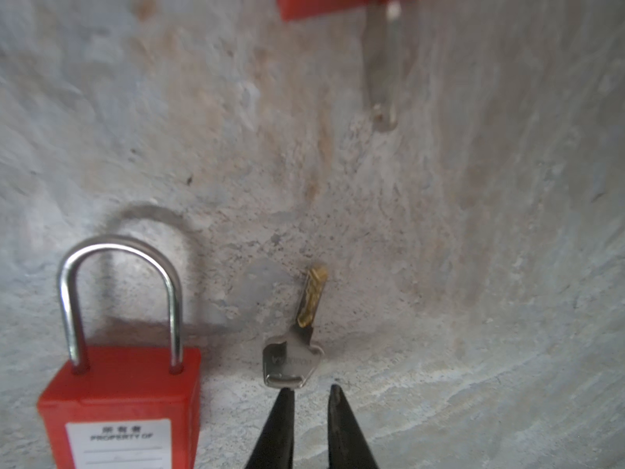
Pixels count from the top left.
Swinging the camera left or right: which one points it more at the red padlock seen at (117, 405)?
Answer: left
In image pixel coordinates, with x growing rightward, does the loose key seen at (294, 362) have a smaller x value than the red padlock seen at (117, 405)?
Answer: no
